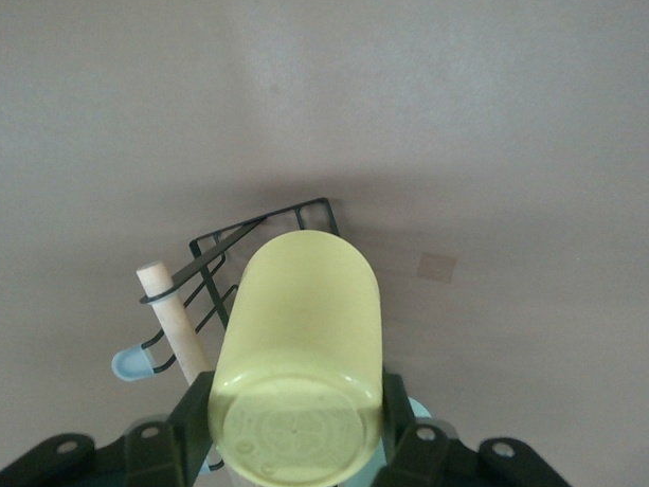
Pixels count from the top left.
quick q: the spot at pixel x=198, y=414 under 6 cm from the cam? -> no
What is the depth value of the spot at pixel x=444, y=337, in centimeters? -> The spot at pixel x=444, y=337 lies at roughly 37.1 cm from the camera.
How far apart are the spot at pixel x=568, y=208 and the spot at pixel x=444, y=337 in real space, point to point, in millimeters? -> distance from the spot at pixel x=568, y=208 to the spot at pixel x=444, y=337 is roughly 151 mm
